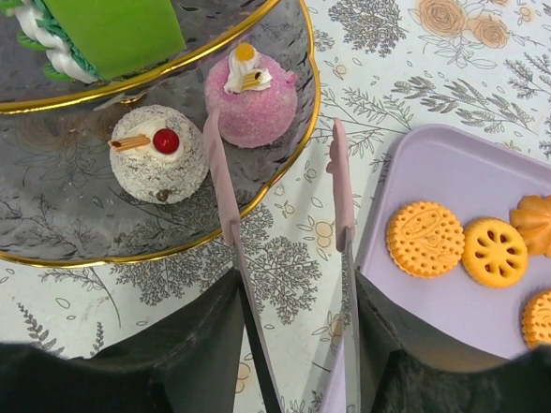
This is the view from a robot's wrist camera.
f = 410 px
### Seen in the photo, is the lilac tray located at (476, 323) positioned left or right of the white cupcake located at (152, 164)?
right

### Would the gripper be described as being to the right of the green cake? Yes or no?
Yes

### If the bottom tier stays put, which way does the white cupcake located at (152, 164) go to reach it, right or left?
left

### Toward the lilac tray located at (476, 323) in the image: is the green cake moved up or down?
down

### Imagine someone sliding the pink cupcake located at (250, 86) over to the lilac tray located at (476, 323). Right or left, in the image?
right

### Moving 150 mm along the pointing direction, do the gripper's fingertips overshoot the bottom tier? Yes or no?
Yes

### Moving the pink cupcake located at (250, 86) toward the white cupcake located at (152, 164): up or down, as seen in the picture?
down

